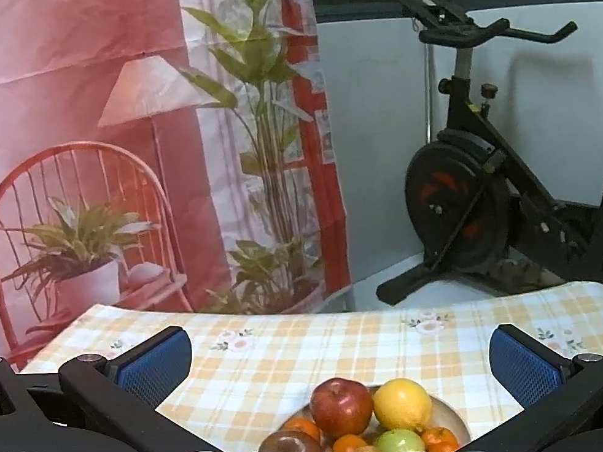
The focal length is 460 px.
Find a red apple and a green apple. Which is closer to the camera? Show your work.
Red apple: at (342, 405), depth ~ 40.7 cm
Green apple: at (400, 440), depth ~ 36.3 cm
Depths: 36.3 < 40.7
Answer: green apple
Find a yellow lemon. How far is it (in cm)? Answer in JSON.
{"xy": [402, 403], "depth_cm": 40.7}
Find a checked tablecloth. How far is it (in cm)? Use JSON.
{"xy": [301, 357], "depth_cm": 58.1}
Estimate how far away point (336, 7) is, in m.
1.630
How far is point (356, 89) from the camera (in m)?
1.630
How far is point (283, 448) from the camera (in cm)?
35.3
